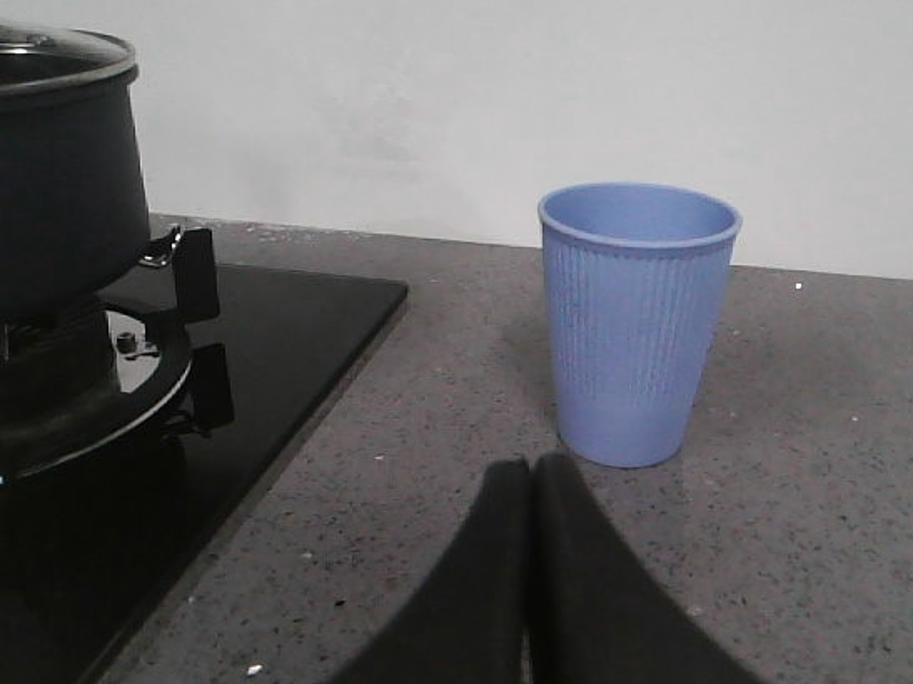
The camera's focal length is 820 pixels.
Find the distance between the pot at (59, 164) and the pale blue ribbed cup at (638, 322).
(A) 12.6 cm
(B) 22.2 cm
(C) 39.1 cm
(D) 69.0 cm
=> B
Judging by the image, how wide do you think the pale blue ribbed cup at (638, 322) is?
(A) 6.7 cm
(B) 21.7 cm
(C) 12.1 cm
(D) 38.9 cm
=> A
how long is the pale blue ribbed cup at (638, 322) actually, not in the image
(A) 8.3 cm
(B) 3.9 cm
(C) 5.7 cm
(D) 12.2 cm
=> D
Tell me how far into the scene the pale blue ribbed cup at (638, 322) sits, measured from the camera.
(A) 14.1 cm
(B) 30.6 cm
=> B
